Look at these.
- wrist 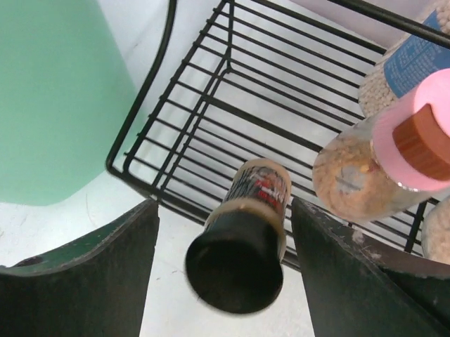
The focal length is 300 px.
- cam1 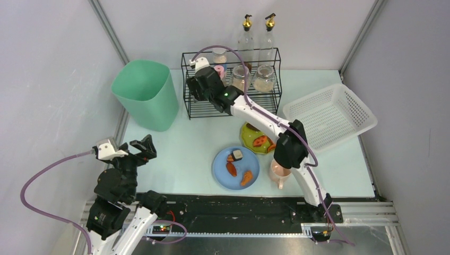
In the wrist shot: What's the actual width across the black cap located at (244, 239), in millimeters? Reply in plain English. I'd put it at 37 millimetres.
